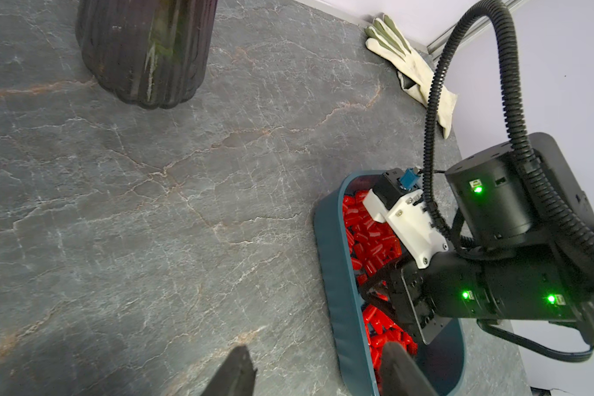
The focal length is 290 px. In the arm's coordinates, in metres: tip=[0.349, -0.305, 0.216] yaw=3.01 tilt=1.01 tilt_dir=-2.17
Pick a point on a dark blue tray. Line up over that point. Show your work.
Dark blue tray: pixel (439, 358)
Going straight down, the gripper lands at: (174, 339)
Offset right in the picture ≈ 0.309 m
Offset up in the picture ≈ -0.028 m
Picture right, in the arm's axes = (cos(yaw), sin(yaw)) = (cos(3.01), sin(3.01)) = (-0.991, 0.131)
Picture up, in the arm's axes = (-sin(yaw), cos(yaw)) = (-0.131, -0.991)
Move = offset right × picture right + offset up × picture up = 0.309 × (-0.991, 0.131) + (-0.028) × (-0.131, -0.991) = (-0.303, 0.068) m
Goal = tip + move = (0.349, -0.305) + (-0.303, 0.068) = (0.046, -0.237) m
Distance to move = √((-0.303)² + 0.068²) = 0.311 m
Lined up already (within 0.02 m)? 0.311 ≥ 0.02, so no
